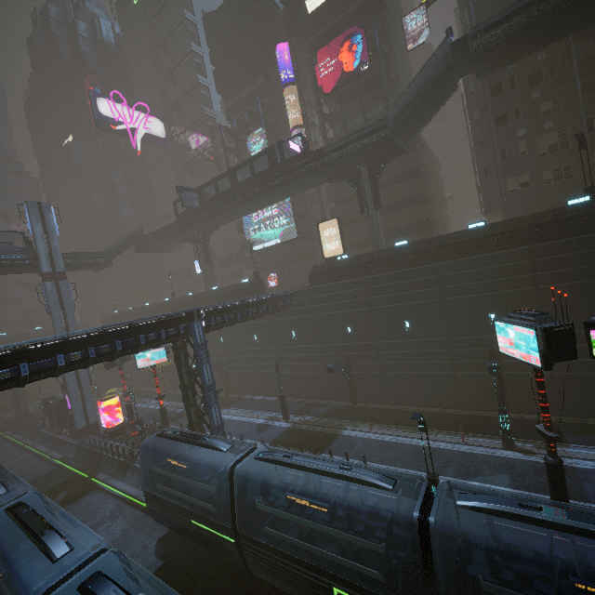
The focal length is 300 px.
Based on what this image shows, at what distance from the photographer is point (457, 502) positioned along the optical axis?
8898 millimetres

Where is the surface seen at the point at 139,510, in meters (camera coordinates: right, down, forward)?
(-11.06, 14.97, 20.88)

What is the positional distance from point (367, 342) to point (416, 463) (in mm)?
11028

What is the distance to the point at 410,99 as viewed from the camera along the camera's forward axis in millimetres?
23906

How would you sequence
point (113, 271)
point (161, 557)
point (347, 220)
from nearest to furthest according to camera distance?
point (161, 557), point (347, 220), point (113, 271)

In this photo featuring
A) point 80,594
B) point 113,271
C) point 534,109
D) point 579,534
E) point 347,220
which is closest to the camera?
point 579,534

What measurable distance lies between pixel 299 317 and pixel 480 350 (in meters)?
16.4

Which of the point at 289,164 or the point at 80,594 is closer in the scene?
the point at 80,594

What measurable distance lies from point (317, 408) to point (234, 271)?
3481 cm

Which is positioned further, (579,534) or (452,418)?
(452,418)

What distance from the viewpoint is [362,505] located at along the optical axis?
11430 mm

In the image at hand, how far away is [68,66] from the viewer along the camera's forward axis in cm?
7738

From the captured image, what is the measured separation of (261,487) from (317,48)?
46671mm

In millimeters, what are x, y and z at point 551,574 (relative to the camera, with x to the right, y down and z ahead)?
(7024, 7641, 8219)

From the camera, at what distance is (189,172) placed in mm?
60656

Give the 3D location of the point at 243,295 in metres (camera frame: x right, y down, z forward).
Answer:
(-6.65, -0.28, 36.38)

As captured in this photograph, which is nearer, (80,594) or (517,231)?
(80,594)

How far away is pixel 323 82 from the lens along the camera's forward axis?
35906 millimetres

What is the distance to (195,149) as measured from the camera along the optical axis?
192ft

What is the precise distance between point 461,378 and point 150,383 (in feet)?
157

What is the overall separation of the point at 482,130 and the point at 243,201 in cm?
2613

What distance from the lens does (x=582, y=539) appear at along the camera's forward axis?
12000mm

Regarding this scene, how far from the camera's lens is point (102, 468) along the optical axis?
27531 mm
